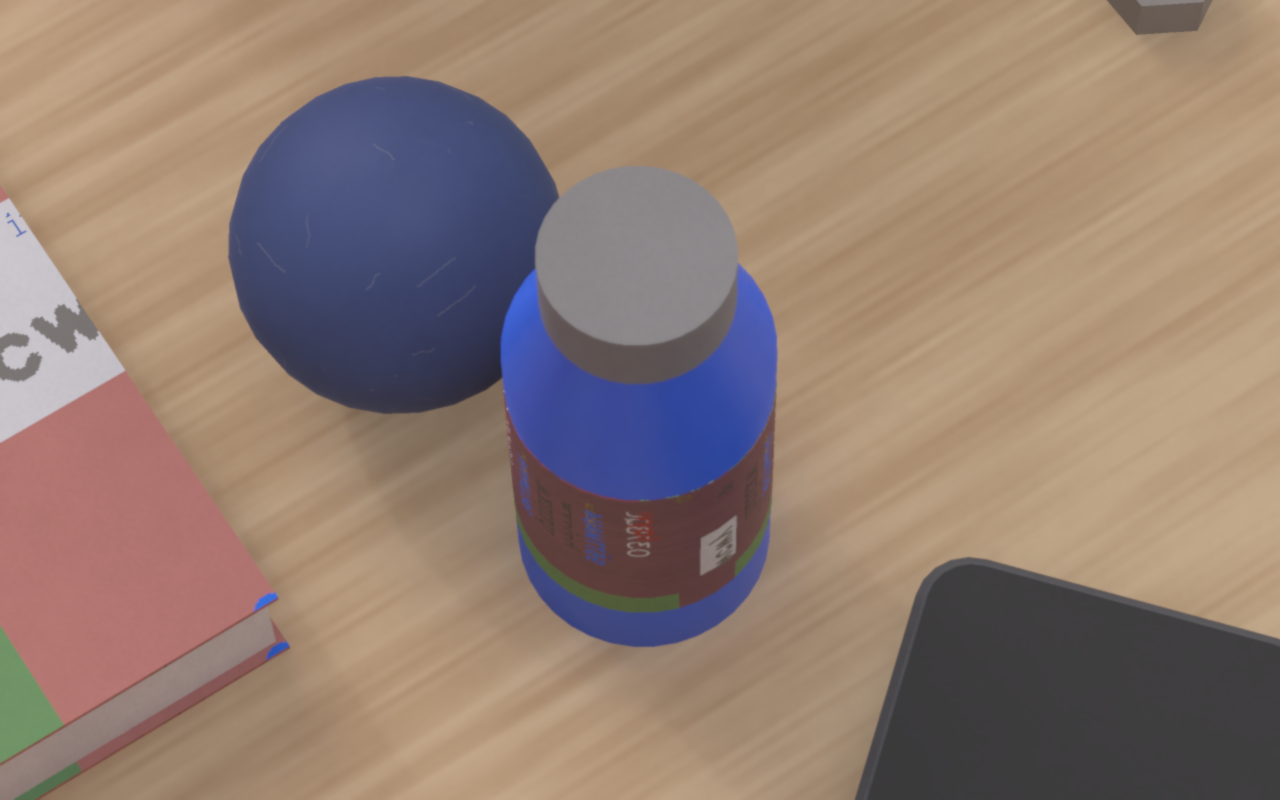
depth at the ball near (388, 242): 64.9 centimetres
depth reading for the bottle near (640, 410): 60.5 centimetres
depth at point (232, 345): 70.2 centimetres
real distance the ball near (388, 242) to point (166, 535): 6.2 centimetres
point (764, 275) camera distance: 70.6 centimetres
